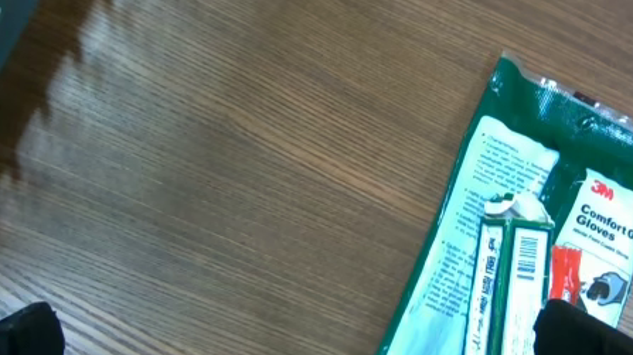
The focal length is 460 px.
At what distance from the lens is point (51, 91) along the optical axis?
25.4 centimetres

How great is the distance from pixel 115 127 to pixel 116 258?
0.074 m

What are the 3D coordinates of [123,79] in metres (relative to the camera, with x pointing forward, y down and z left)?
(0.260, -0.056, 0.111)

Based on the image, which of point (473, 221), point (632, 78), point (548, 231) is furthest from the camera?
point (632, 78)

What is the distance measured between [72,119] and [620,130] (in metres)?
0.332

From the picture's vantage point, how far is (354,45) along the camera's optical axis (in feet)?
0.913

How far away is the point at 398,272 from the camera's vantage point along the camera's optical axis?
0.274 metres

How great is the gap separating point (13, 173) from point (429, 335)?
249mm

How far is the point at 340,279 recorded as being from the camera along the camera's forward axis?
0.884 ft

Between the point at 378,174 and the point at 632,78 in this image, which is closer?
the point at 378,174

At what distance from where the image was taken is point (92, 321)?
25.1 centimetres

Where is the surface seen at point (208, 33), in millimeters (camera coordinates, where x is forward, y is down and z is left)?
(267, -85, 64)

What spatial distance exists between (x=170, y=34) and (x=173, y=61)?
16 mm

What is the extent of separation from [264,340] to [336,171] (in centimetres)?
10.5

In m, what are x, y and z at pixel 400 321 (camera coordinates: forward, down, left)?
(0.263, 0.081, -0.047)

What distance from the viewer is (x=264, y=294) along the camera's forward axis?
264 millimetres

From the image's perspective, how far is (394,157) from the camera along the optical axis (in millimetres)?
278

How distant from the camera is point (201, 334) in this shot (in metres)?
0.258

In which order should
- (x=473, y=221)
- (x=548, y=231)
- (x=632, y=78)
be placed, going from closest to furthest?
1. (x=548, y=231)
2. (x=473, y=221)
3. (x=632, y=78)

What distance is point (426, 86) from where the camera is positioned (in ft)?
0.928

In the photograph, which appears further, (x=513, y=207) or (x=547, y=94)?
(x=547, y=94)

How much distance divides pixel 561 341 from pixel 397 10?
0.241 m
